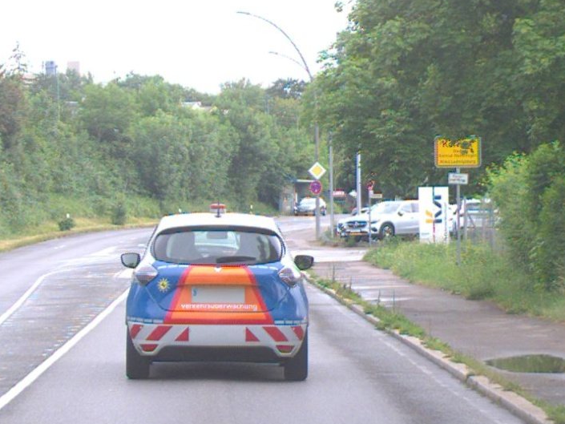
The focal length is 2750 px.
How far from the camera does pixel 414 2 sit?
143 ft

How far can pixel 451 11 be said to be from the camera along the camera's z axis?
1710 inches

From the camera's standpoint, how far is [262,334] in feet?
80.1

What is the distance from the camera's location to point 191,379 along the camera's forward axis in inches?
971

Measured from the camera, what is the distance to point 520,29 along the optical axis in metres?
44.9

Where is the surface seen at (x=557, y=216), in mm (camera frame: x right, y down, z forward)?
(4944, 74, 49472)

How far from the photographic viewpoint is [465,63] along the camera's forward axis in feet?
141

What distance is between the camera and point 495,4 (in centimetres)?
4376

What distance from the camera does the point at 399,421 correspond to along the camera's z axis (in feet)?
66.5

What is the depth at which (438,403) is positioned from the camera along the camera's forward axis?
22.1 m
